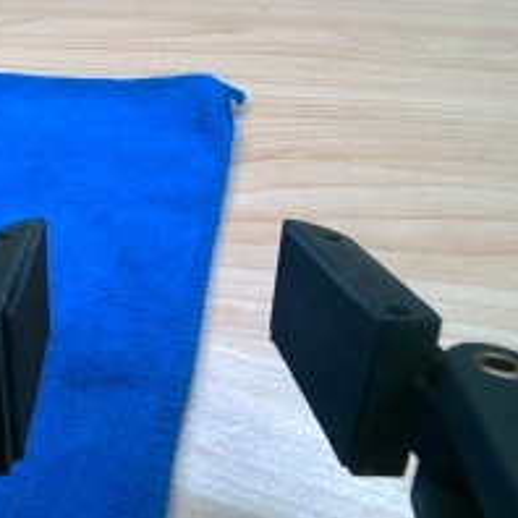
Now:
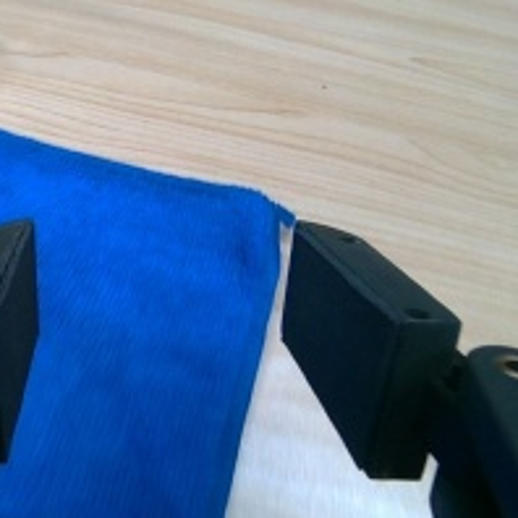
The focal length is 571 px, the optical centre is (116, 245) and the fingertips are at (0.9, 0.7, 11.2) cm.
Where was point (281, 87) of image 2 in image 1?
[226, 14]
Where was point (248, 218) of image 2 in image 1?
[202, 94]
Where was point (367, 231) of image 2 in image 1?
[308, 100]
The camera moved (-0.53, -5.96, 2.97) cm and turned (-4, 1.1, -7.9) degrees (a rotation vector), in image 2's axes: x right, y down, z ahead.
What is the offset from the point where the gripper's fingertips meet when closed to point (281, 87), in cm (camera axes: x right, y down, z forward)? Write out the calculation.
In image 1: (226, 14)
Lens distortion: small
Without the rotation = (226, 14) rotated by (4, -1.1, 7.9) degrees = (252, -15)
Parallax in y = -15 - 87 = -102 px
Pixels from centre = -15 - 245 = -260 px
Depth = (focal length * move down - pixels from centre * move ahead) / parallax = (571 * (-5.96) - (-260) * 2.97) / (-102) = (-3403.16 - (-772.2)) / (-102) = -2630.96 / (-102) = 25.8 cm
Right of the camera = (x - centre x) * depth / focal length = (281 - 116) * 25.8 / 571 = 7.5 cm
Down from the camera = (y - centre y) * depth / focal length = (87 - 245) * 25.8 / 571 = -7.1 cm
Offset = (right, down, depth) - fingertips = (7.5, -7.1, 25.8) - (0.9, 0.7, 11.2) = (6.6, -7.8, 14.6) cm
If I closed now, would that point be between the fingertips? no
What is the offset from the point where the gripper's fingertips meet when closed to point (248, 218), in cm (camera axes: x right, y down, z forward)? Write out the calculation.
In image 1: (202, 94)
Lens distortion: small
Without the rotation = (202, 94) rotated by (4, -1.1, 7.9) degrees = (216, 64)
Parallax in y = 64 - 218 = -154 px
Pixels from centre = 64 - 245 = -181 px
Depth = (focal length * move down - pixels from centre * move ahead) / parallax = (571 * (-5.96) - (-181) * 2.97) / (-154) = (-3403.16 - (-537.57)) / (-154) = -2865.59 / (-154) = 18.6 cm
Right of the camera = (x - centre x) * depth / focal length = (248 - 116) * 18.6 / 571 = 4.3 cm
Down from the camera = (y - centre y) * depth / focal length = (218 - 245) * 18.6 / 571 = -0.9 cm
Offset = (right, down, depth) - fingertips = (4.3, -0.9, 18.6) - (0.9, 0.7, 11.2) = (3.4, -1.6, 7.4) cm
If I closed now, would that point be between the fingertips? no
